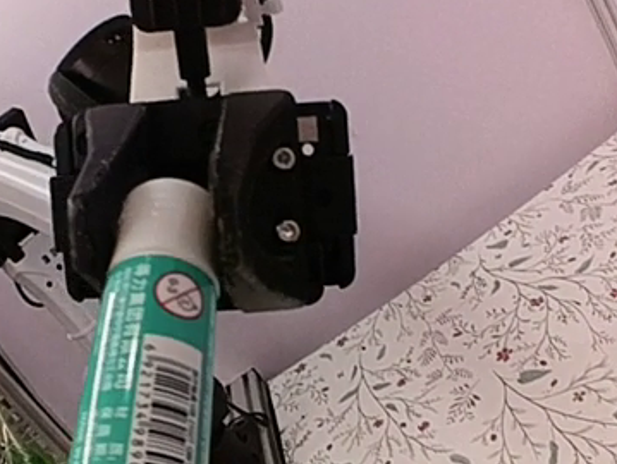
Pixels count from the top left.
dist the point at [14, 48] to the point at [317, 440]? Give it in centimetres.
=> Just about 58.5 centimetres.
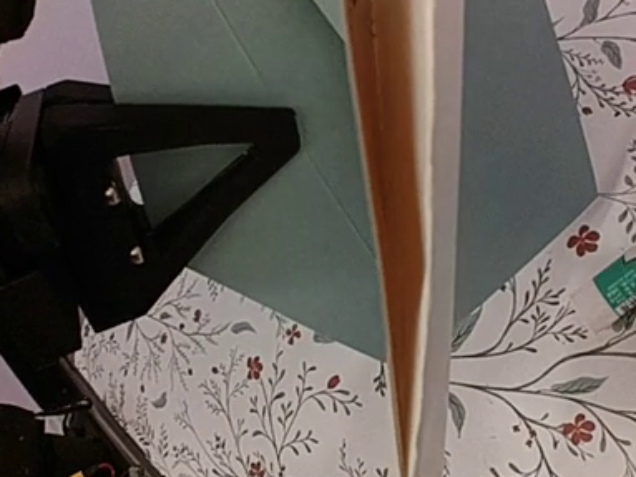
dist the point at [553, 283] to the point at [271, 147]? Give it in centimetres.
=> Just about 17.4 centimetres.
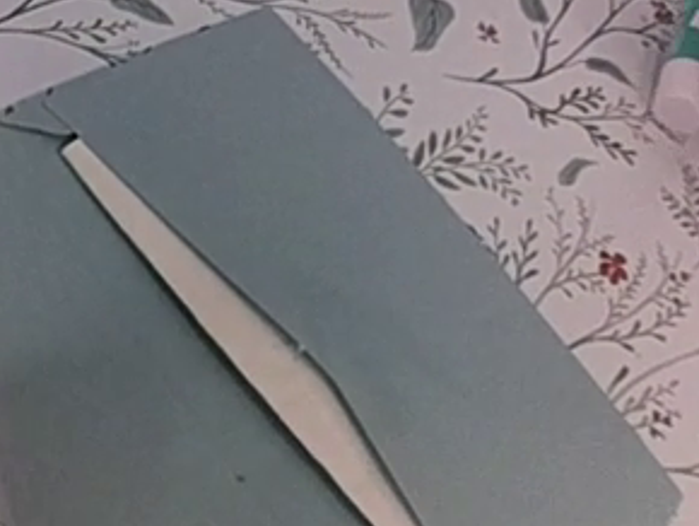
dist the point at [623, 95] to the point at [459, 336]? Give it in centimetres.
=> Just about 15.1 centimetres.
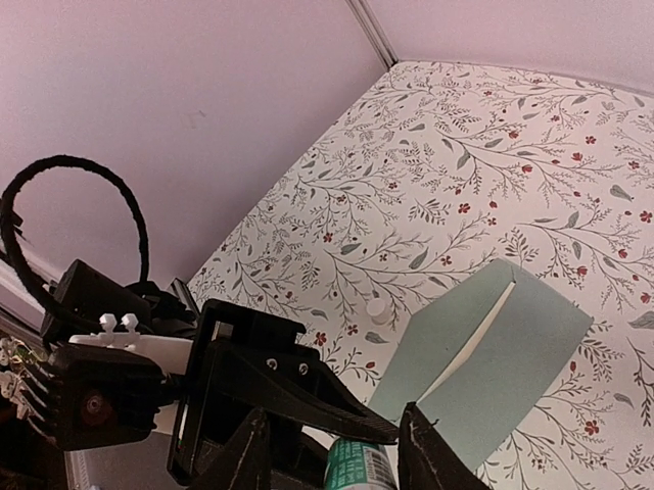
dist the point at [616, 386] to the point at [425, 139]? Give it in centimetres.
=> Just about 45.1 centimetres.
